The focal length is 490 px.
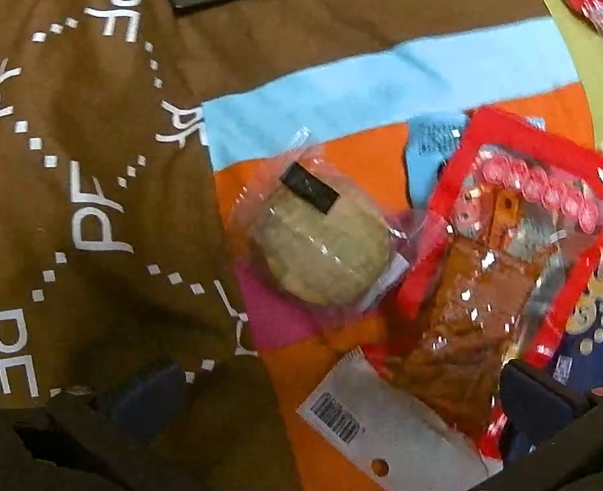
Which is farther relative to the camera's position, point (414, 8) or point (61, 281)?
point (414, 8)

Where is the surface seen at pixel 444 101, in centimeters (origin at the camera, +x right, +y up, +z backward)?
(6.5, 6.6, -21.0)

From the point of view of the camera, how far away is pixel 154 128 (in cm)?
20.8

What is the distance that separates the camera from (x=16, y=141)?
5.98 inches

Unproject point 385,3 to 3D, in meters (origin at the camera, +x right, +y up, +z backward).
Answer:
(0.041, 0.123, -0.224)

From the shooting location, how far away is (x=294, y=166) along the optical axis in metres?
0.181

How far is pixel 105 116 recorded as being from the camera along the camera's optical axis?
0.588ft

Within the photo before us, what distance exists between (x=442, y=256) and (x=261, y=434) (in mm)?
92

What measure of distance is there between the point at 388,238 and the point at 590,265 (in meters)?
0.081

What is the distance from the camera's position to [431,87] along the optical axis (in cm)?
21.2

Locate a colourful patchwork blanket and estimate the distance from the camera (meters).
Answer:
(390, 78), 0.215 meters

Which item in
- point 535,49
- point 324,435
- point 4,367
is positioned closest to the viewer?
point 4,367

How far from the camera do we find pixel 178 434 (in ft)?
0.503

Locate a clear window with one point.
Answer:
[507,267]

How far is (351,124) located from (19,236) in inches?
5.69

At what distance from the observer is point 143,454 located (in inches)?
2.87

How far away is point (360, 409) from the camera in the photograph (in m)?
0.173

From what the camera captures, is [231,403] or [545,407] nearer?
[545,407]

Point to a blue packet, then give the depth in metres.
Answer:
[595, 319], 0.158 metres

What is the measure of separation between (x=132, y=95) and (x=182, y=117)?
0.035m
